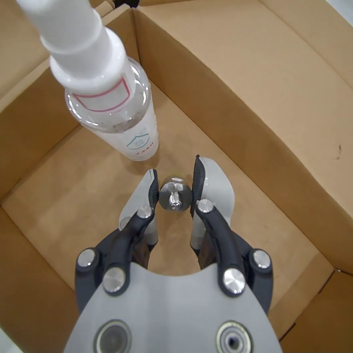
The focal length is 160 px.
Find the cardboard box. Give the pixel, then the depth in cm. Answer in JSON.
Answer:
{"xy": [273, 100], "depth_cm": 11.3}

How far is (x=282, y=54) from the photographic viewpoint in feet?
0.484

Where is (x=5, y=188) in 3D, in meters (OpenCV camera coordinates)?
(-0.168, 0.012, 0.150)

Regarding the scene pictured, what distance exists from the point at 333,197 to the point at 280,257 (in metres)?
0.095

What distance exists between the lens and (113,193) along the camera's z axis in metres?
0.162

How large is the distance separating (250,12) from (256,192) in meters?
0.209

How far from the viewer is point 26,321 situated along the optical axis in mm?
103

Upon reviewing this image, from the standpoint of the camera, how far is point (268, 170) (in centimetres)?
13.8

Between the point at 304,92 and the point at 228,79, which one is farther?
the point at 304,92

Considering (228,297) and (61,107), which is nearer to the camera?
(228,297)

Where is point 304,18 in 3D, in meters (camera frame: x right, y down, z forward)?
(0.174, -0.215, 0.183)

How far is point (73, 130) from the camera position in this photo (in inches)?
6.41

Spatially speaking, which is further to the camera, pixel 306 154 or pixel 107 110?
pixel 306 154

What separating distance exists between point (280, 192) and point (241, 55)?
12.5 centimetres

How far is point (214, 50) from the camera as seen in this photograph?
0.113 metres

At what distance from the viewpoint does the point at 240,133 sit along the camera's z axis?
12.9cm

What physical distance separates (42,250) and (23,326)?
0.225 feet

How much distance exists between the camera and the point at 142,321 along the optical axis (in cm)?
5.0
